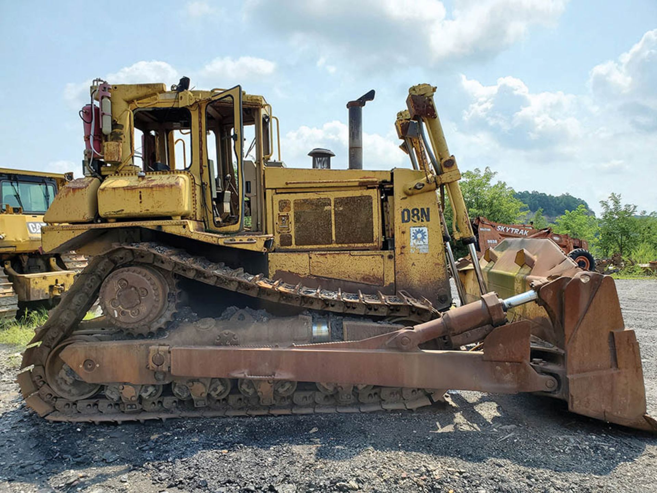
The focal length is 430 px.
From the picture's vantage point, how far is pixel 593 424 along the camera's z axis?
4078 millimetres

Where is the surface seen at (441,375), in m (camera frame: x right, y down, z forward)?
(1.06, 1.22, 4.05)

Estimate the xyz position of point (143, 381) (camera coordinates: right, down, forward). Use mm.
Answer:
(-1835, 1339, 4258)

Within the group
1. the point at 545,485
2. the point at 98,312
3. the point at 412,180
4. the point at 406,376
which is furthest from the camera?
the point at 98,312

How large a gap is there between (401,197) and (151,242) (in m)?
2.79

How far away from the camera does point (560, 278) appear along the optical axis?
13.0 feet

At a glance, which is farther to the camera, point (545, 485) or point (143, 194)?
point (143, 194)

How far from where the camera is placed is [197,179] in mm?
4691

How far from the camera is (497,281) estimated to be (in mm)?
5512

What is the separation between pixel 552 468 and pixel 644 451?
928 millimetres

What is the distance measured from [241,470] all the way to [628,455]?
317 cm

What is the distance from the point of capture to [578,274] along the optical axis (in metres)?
3.93

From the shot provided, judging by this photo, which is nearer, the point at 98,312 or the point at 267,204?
the point at 267,204

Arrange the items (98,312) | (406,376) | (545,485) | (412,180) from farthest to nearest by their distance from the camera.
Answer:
(98,312) > (412,180) > (406,376) > (545,485)

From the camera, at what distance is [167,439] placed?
12.9ft

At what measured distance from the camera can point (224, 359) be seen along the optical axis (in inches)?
163

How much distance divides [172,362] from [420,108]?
3864 millimetres

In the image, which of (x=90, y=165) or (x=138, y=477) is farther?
(x=90, y=165)

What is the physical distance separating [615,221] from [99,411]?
30455mm

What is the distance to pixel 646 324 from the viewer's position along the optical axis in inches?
348

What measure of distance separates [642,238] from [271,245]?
29.6 m

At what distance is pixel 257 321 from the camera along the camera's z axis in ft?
14.6

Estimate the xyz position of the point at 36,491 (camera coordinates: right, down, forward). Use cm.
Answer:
(-223, 187, 328)
